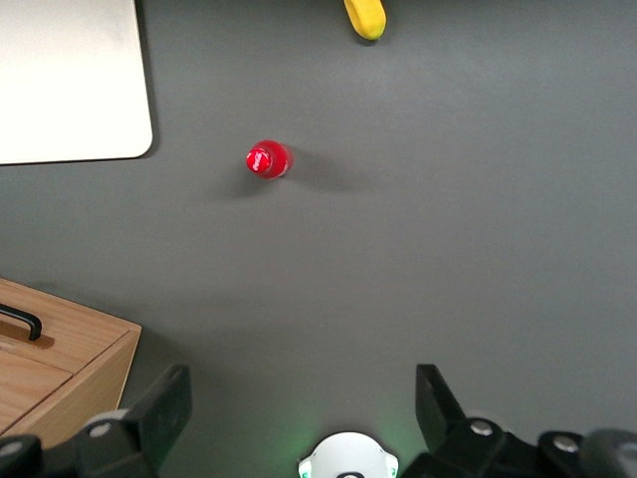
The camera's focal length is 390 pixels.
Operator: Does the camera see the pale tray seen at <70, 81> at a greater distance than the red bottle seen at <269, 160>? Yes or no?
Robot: yes
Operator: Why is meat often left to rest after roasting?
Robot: Resting helps the meat hold on to its juices when it is cut.
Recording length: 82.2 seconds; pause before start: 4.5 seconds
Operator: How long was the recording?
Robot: The recording was 82.2 seconds long.
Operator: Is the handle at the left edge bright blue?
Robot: No, it's black.
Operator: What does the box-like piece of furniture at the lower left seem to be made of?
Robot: Wood
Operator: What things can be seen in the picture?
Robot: There is a pale flat panel, a yellow object, a small red bottle, a wooden cabinet with a handle, a white rounded device and dark gripper parts on a grey surface.
